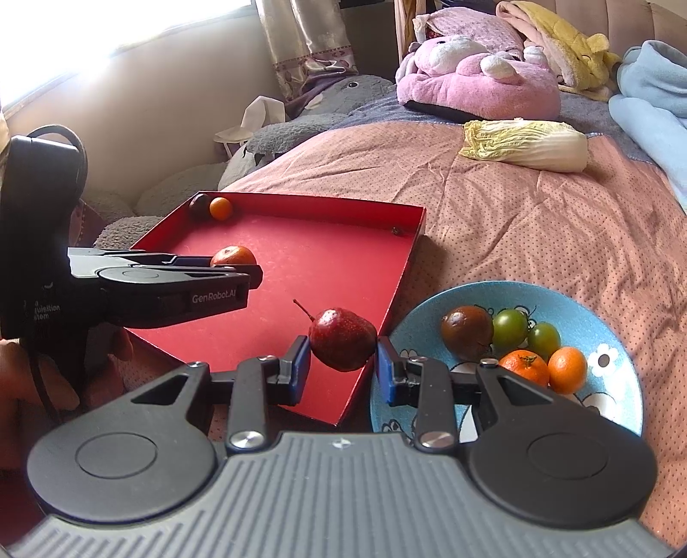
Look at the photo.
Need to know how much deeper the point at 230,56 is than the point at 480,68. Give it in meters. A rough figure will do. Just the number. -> 0.71
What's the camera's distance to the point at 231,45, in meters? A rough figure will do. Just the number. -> 1.20
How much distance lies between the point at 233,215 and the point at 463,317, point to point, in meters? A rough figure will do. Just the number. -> 0.34
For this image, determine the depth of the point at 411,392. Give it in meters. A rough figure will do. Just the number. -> 0.09
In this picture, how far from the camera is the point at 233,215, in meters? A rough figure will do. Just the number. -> 0.43
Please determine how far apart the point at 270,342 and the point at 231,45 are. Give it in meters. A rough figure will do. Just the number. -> 1.55
